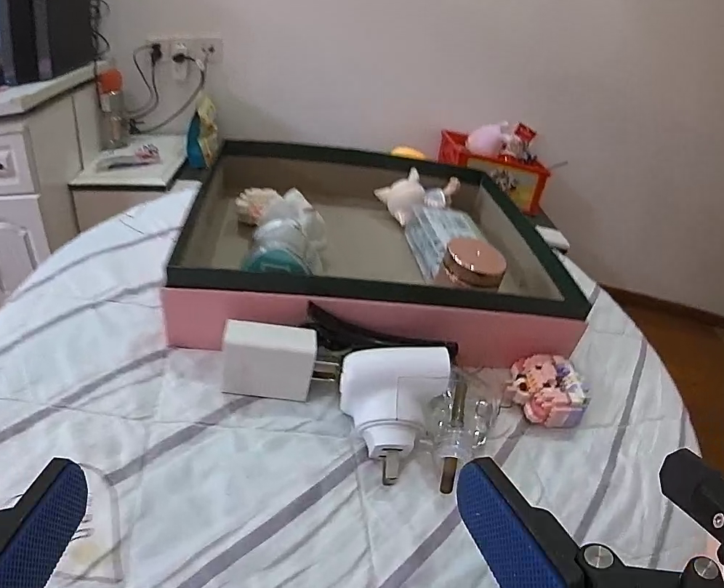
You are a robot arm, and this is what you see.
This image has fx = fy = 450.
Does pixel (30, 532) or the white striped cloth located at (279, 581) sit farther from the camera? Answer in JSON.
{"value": "white striped cloth located at (279, 581)"}

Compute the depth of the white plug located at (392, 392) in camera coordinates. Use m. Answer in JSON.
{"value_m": 0.219}

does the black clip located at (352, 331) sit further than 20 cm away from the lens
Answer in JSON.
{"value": true}

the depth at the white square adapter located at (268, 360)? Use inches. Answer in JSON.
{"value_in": 9.1}

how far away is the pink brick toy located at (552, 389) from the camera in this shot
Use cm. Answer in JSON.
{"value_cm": 26.4}

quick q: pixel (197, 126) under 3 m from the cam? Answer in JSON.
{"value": true}

